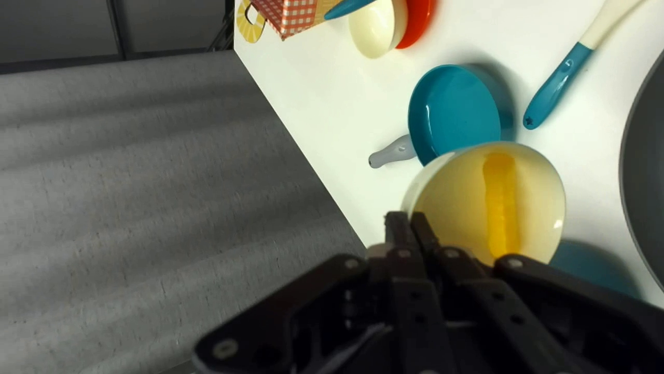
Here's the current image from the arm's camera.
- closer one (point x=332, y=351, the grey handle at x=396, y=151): Point x=332, y=351.
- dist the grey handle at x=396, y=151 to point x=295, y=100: 0.28 m.
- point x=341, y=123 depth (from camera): 0.54 m.
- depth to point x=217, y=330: 0.09 m.
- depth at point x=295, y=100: 0.64 m.
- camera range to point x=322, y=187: 1.17 m.
